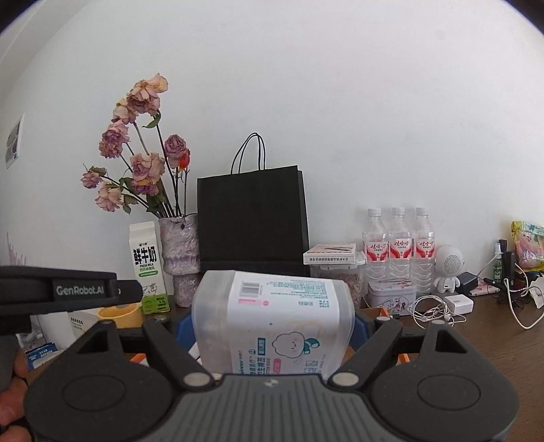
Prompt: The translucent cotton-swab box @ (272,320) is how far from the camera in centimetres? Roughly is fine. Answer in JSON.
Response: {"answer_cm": 11}

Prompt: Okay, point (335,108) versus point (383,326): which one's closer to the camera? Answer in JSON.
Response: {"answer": "point (383,326)"}

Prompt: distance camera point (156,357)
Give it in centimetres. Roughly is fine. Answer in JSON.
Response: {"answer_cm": 7}

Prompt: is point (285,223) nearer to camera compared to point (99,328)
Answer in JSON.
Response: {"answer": false}

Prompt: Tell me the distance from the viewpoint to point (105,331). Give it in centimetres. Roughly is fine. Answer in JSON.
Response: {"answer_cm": 7}

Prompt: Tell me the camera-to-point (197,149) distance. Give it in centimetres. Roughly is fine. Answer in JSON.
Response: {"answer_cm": 67}

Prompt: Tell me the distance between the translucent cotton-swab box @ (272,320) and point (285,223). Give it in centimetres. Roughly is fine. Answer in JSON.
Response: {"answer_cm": 43}

